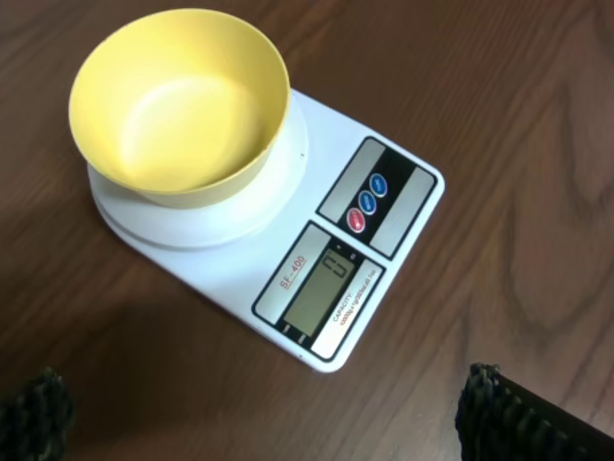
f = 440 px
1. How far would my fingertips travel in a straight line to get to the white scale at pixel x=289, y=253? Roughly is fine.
About 7 in.
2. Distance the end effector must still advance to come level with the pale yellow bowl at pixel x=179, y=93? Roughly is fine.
About 9 in.
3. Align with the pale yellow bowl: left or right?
Left.
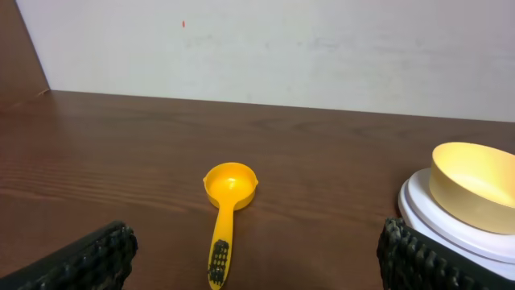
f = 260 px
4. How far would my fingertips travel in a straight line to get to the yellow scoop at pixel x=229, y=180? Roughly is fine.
About 10 in.
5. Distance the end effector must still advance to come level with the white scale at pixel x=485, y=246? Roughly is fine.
About 4 in.
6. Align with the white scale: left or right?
Right.
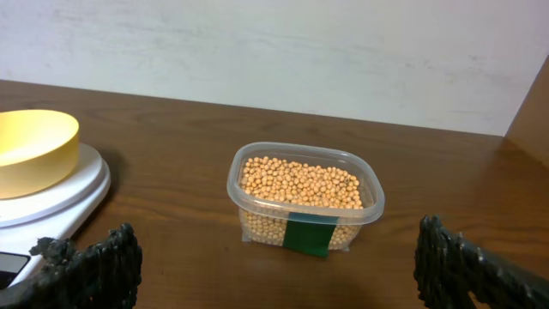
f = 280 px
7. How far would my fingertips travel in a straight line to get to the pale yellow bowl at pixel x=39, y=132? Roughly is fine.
About 14 in.
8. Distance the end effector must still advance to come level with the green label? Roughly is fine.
About 6 in.
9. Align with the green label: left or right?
Right.
